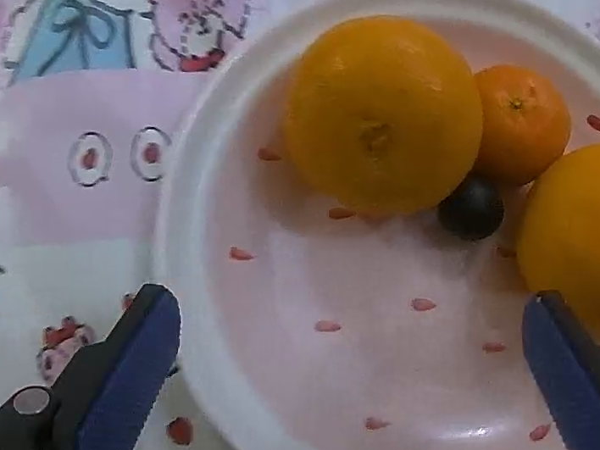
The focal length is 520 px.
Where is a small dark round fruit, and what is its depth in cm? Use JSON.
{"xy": [470, 212], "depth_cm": 17.2}
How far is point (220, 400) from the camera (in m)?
0.134
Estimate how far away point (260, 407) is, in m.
0.140
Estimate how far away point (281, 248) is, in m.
0.174
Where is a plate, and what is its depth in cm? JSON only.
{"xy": [347, 349], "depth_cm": 16.7}
